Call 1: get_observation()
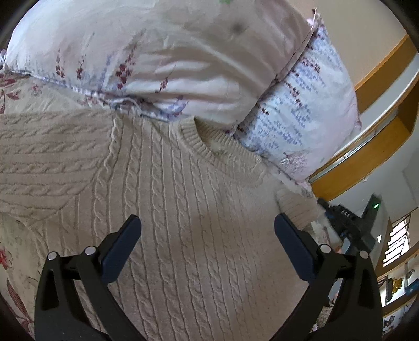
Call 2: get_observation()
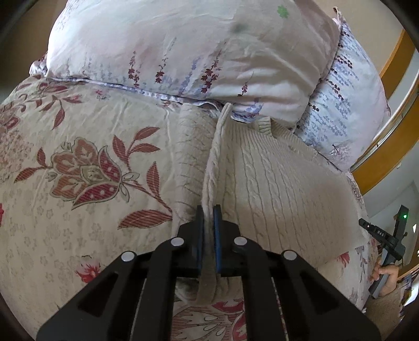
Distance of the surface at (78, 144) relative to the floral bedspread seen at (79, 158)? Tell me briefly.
The distance is about 1.8 centimetres.
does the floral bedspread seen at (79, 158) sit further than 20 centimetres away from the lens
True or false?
false
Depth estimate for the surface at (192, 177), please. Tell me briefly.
Approximately 14.4 centimetres.
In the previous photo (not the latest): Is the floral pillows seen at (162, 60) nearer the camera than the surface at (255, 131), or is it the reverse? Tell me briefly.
The floral pillows seen at (162, 60).
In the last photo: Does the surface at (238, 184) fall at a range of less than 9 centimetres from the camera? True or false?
false
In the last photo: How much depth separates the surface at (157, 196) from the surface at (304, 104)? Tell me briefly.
13.9 centimetres farther.
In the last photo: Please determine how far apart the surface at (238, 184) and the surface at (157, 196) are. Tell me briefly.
That's roughly 8.1 centimetres.
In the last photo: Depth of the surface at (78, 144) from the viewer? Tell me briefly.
The depth is 12.1 centimetres.
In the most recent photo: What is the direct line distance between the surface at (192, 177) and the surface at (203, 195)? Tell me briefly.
I'd say 2.0 centimetres.
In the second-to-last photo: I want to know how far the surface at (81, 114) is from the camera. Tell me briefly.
About 14.3 centimetres from the camera.
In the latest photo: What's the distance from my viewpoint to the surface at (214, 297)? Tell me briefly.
8.9 centimetres, roughly.
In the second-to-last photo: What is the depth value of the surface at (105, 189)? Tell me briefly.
It's roughly 13.1 centimetres from the lens.
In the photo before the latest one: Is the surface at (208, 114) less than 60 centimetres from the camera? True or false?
true
